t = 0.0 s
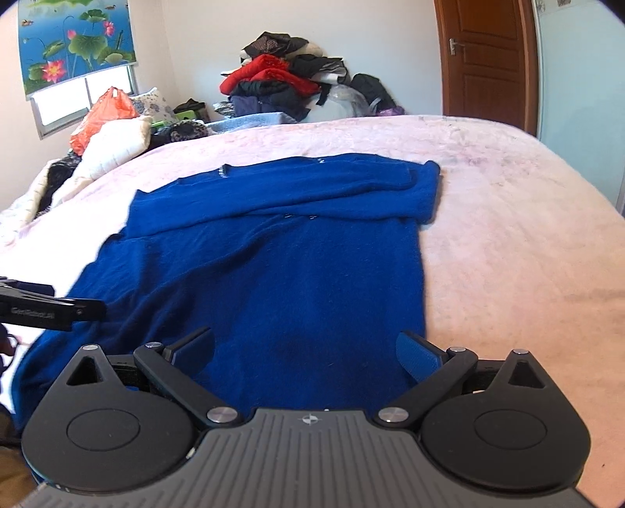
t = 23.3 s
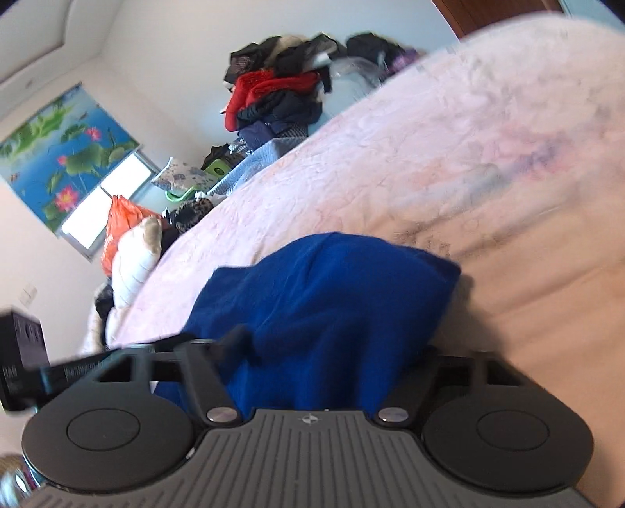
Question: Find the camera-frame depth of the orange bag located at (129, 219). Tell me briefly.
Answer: Maybe 115.3cm.

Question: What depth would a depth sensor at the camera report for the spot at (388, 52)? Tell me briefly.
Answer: Around 148.1cm.

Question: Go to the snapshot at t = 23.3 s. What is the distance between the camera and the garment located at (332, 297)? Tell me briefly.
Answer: Close to 11.9cm.

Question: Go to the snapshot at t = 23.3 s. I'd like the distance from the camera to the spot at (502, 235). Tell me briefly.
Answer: Estimated at 13.1cm.

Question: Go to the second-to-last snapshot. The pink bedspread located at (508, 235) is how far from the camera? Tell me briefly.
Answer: Roughly 24.8cm from the viewpoint.

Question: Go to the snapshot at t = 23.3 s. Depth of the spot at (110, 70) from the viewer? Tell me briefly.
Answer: Depth: 218.1cm.

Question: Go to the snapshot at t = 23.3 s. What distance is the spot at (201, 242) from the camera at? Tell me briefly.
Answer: 64.8cm.

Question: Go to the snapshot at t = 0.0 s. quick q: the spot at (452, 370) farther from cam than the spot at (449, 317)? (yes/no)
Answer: No

